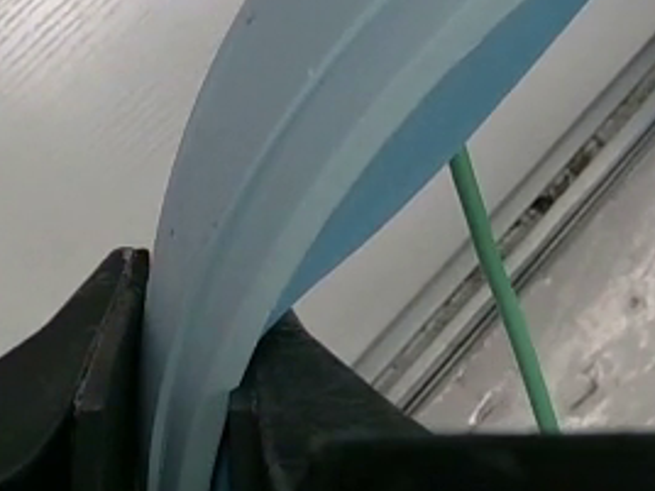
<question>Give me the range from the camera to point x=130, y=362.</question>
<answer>11.0 cm</answer>
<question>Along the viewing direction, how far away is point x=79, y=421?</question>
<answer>8.2 cm</answer>
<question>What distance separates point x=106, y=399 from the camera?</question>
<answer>8.9 cm</answer>
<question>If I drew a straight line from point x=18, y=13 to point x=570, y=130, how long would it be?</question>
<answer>26.1 cm</answer>
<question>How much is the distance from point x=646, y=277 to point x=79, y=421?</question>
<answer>41.4 cm</answer>
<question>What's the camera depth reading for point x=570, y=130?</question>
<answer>46.0 cm</answer>
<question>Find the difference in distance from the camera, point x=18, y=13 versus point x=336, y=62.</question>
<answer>31.7 cm</answer>
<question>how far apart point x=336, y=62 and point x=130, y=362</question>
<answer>4.2 cm</answer>
